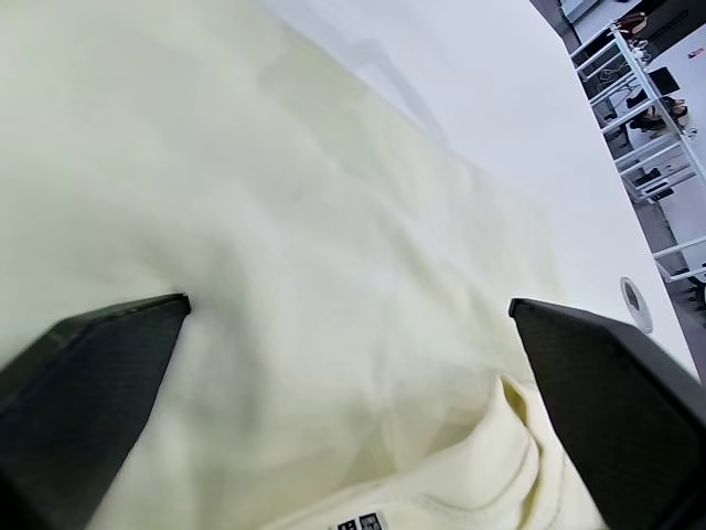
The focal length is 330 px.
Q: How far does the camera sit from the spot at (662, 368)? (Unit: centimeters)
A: 5.5 centimeters
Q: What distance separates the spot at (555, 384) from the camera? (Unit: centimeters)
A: 8.0 centimeters
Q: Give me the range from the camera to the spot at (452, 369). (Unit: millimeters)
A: 142 millimeters
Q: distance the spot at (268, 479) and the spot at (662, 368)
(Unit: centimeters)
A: 9.0 centimeters
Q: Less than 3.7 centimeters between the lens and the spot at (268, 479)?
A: no
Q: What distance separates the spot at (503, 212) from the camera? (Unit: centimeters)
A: 23.3 centimeters
